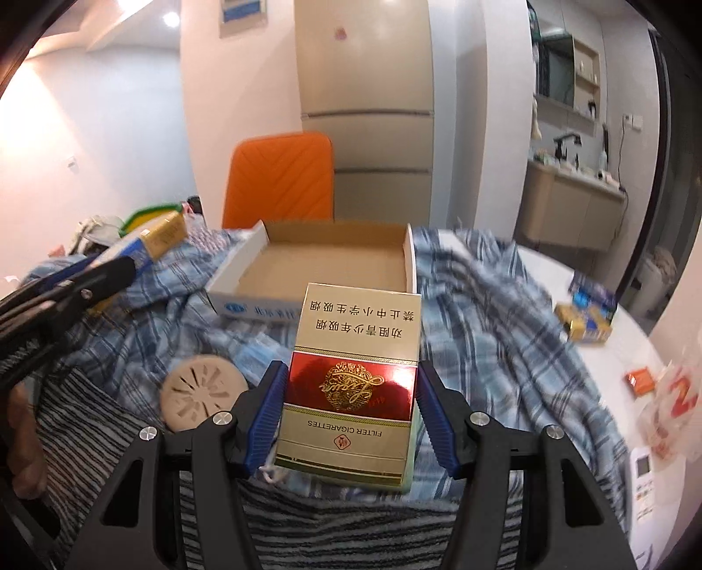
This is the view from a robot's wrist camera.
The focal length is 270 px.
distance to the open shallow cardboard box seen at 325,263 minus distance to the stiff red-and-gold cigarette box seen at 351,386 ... 0.283 meters
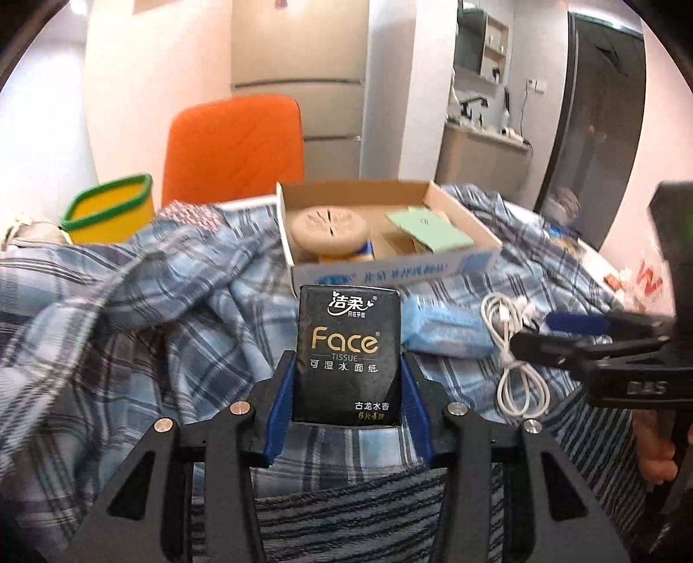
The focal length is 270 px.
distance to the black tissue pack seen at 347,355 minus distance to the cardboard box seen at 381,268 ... -0.131 meters
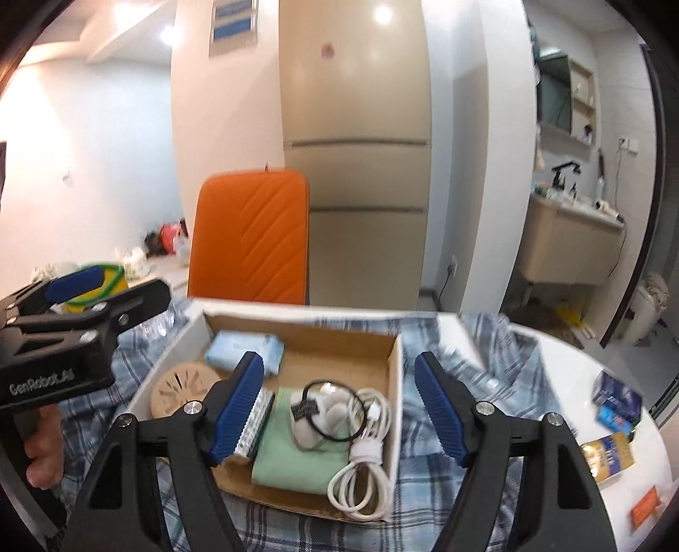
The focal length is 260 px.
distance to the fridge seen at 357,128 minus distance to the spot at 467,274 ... -0.346 meters
